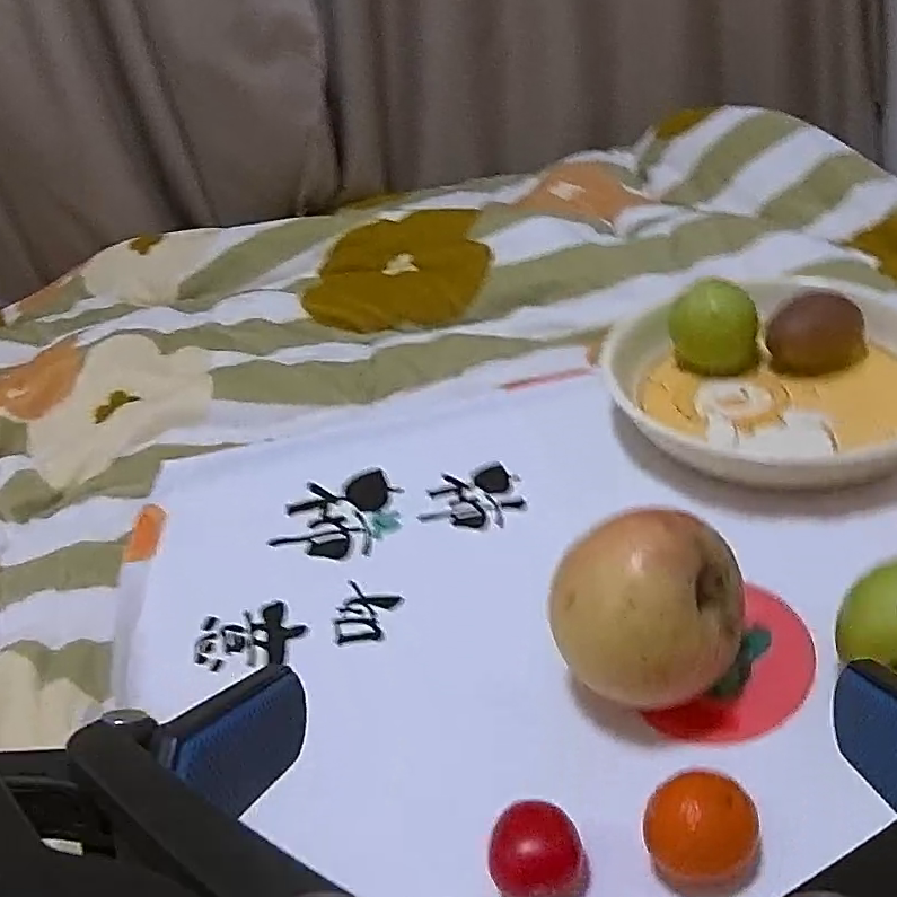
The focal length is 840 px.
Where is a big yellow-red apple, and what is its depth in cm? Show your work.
Pixel: (649, 596)
Endpoints: (646, 509), (646, 709)
Apparent size = 709 - 509 = 200 px
Actual size ~ 6.9 cm
Distance = focal length * actual size / apparent size = 840 * 6.9 / 200 = 29.0 cm
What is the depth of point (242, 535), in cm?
41.9
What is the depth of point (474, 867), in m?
0.263
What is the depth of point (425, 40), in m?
1.261
